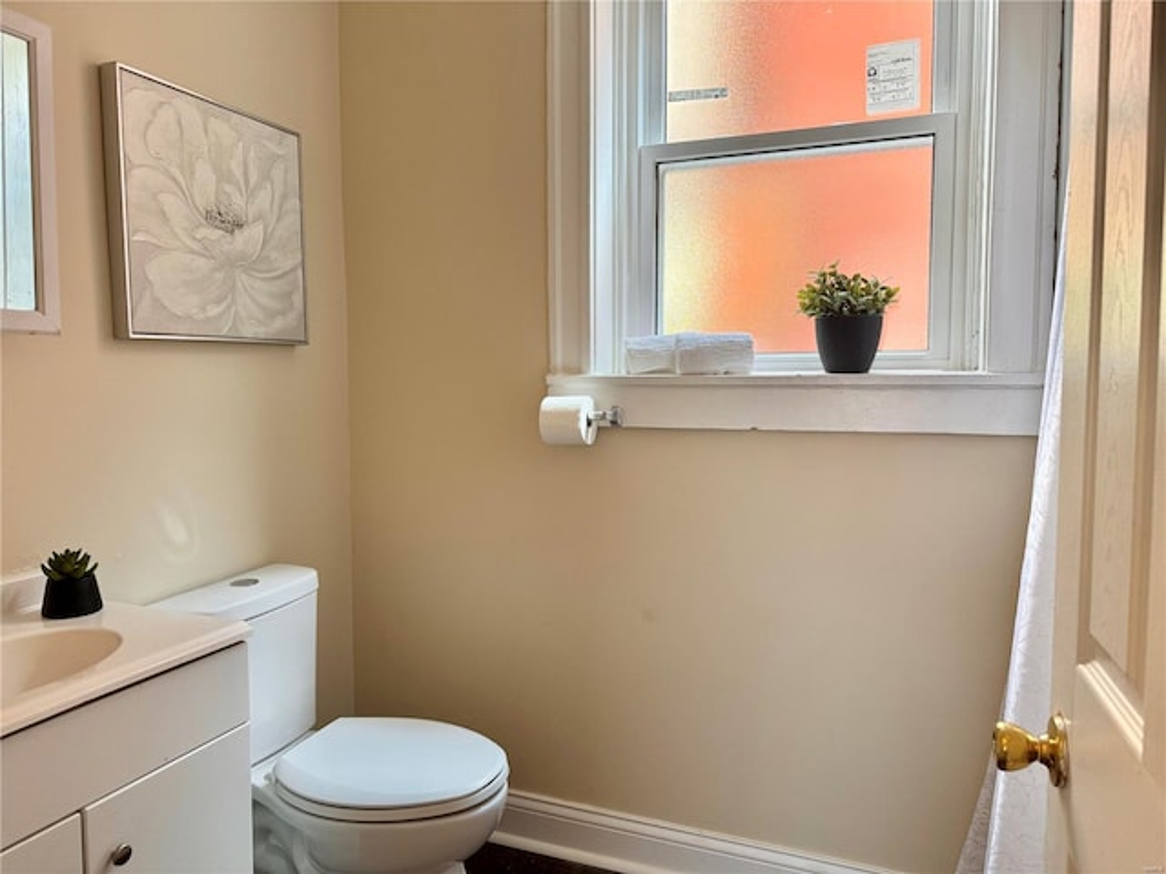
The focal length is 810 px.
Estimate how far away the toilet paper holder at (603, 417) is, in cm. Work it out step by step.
Edges: (588, 417), (622, 416)
Actual size ≈ 7.6 cm
Size in the image = √((622 − 588)² + (417 − 416)²) = 34 px
Depth = focal length × actual size ÷ size in the image = 810 × 7.6 ÷ 34 = 181.1 cm
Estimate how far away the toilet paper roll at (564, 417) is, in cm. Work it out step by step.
Edges: (538, 425), (597, 425)
Actual size ≈ 12.8 cm
Size in the image = 597 − 538 = 59 px
Depth = focal length × actual size ÷ size in the image = 810 × 12.8 ÷ 59 = 175.7 cm
